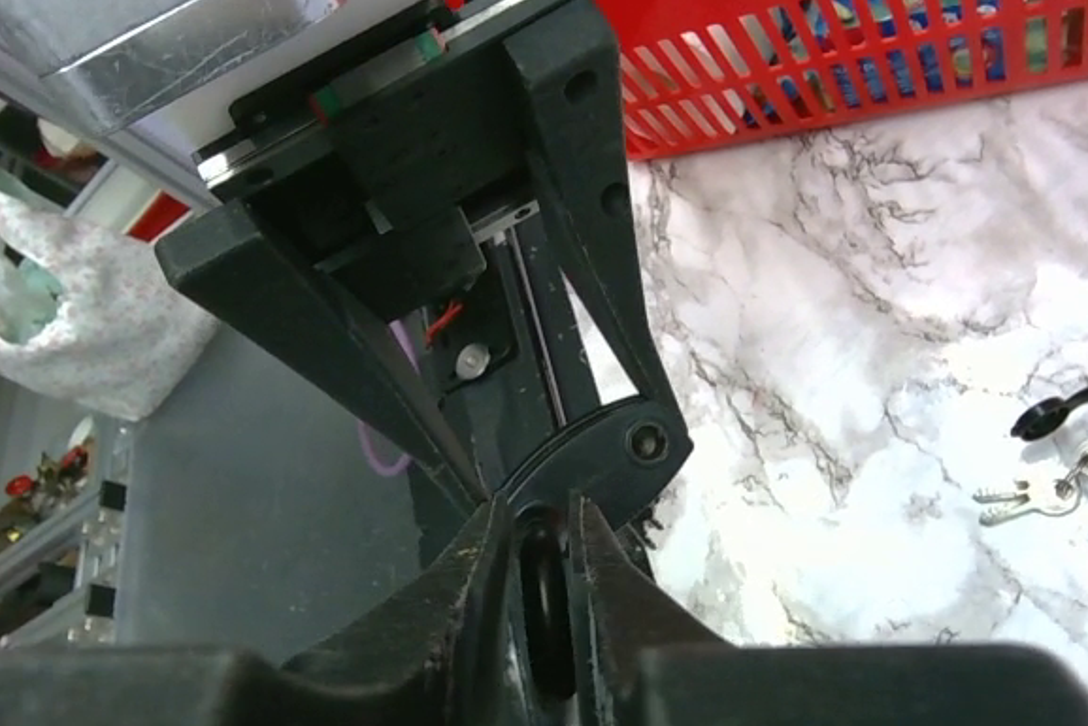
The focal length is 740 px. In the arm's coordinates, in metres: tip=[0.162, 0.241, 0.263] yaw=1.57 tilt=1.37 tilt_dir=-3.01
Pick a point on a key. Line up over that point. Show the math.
Key: at (1053, 498)
Where the gripper would land: (548, 520)
Offset right in the picture: about 0.098 m
Offset up in the picture: about 0.060 m
Picture right, in the arm's axes = (cos(yaw), sin(yaw)) = (cos(1.57), sin(1.57)) = (0.001, 1.000)
Picture up, in the arm's axes = (-sin(yaw), cos(yaw)) = (-1.000, 0.001)
Move = offset right * picture right + offset up * picture up = 0.098 * (0.001, 1.000) + 0.060 * (-1.000, 0.001) = (-0.060, 0.098) m
New position = tip + move = (0.162, 0.241) + (-0.060, 0.098) = (0.102, 0.339) m
Length of the move = sqrt((-0.060)^2 + 0.098^2) = 0.115 m
Lined up before moving (within 0.02 m)? 0.115 >= 0.02, so no
